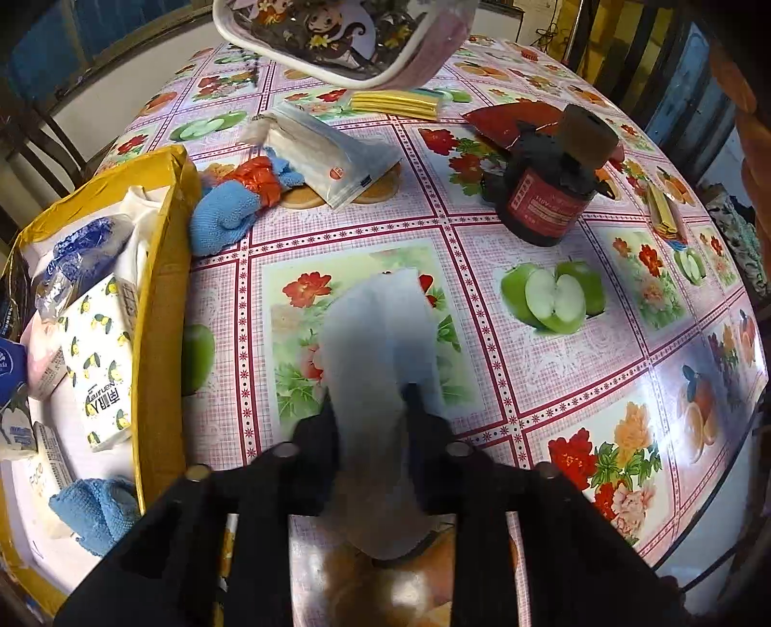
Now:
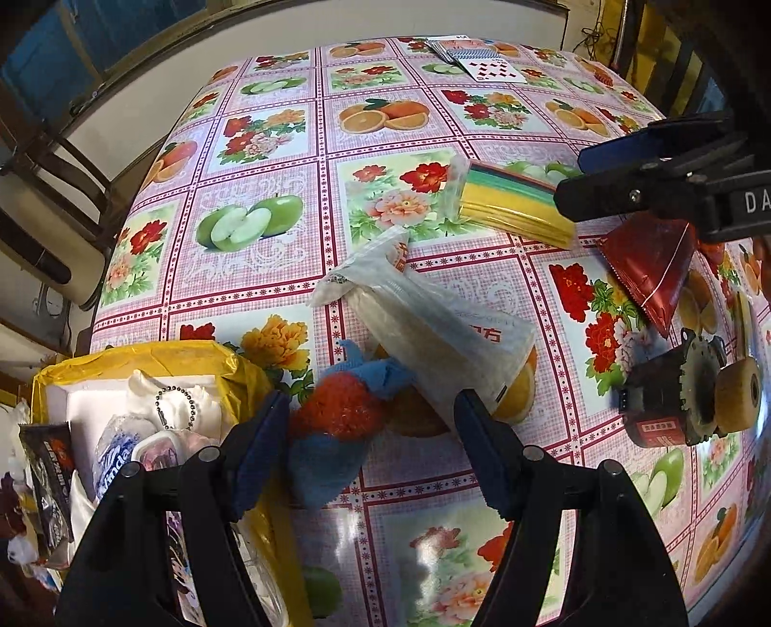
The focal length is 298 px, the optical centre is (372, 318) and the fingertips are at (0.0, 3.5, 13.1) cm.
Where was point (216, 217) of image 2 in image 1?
[185, 127]
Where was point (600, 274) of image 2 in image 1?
[468, 136]
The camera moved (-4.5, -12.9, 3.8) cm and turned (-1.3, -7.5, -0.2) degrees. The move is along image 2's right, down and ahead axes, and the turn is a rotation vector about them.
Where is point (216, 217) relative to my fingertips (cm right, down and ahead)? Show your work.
Same point in image 1: (185, 127)
Lens distortion: too large to triangulate
Depth ≈ 19.8 cm
Right of the camera ≈ -12.0 cm
Down from the camera ≈ -7.7 cm
From the fingertips = (right, down, depth) − fingertips = (-12.0, -7.7, 19.8) − (0.0, 3.5, 13.1) = (-12.0, -11.2, 6.7) cm
Would closing now pinch that exact spot? no
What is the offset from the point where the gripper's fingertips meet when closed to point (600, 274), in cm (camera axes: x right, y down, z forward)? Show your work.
Same point in image 1: (468, 136)
Lens distortion: too large to triangulate
Depth ≈ 15.5 cm
Right of the camera ≈ 15.3 cm
Down from the camera ≈ -2.9 cm
From the fingertips = (right, down, depth) − fingertips = (15.3, -2.9, 15.5) − (0.0, 3.5, 13.1) = (15.3, -6.4, 2.4) cm
Would closing now pinch that exact spot? no
